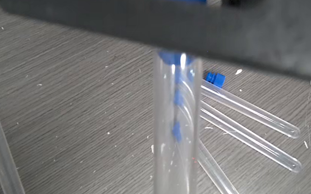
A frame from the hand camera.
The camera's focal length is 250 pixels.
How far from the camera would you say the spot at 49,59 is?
About 27.0 cm
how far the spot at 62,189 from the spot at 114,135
About 6.7 cm
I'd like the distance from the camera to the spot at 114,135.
About 26.0 cm
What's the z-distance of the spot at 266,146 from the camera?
About 28.6 cm
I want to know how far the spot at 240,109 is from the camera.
About 29.3 cm
